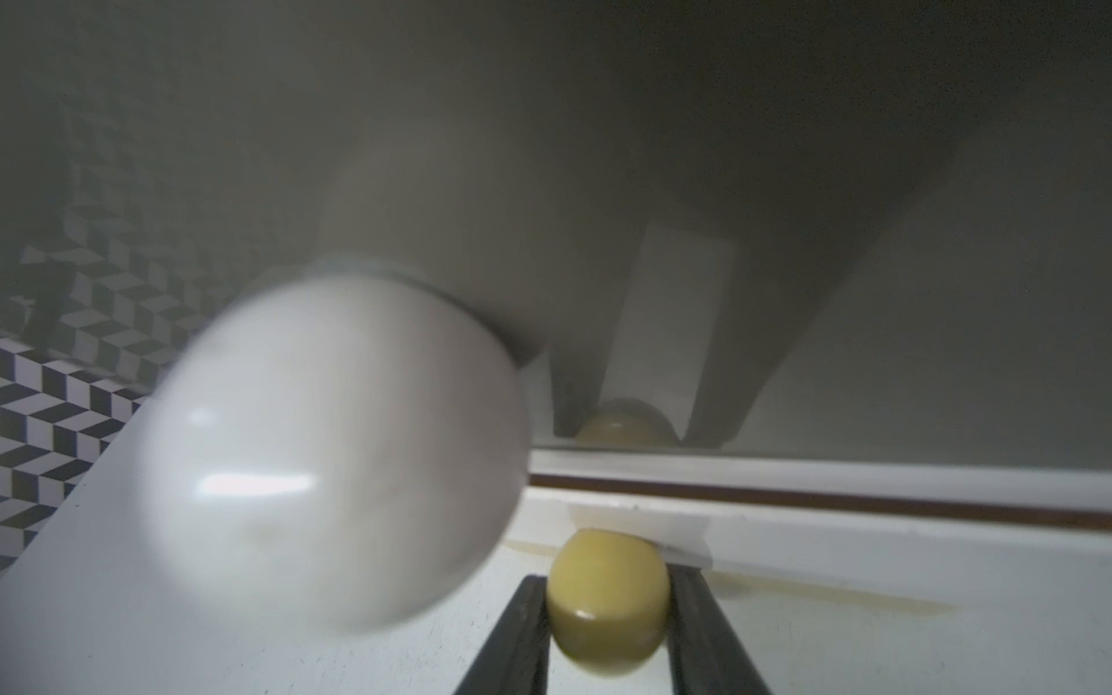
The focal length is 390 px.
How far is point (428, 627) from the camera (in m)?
0.21
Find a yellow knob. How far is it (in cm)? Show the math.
Pixel: (608, 597)
Edges: (546, 594), (667, 612)
Apparent size = √((667 - 546)² + (612 - 594)²) = 122 px
True size ≈ 2.5 cm
Distance = focal length × true size / apparent size = 390 × 2.5 / 122 = 8.0 cm
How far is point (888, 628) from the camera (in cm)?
14.8
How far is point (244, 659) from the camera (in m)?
0.23
